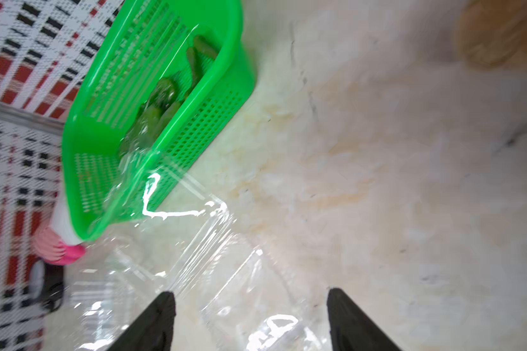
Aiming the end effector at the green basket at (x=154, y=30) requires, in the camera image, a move up.
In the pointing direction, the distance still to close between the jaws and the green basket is 0.380 metres.
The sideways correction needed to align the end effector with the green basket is 0.165 metres left.
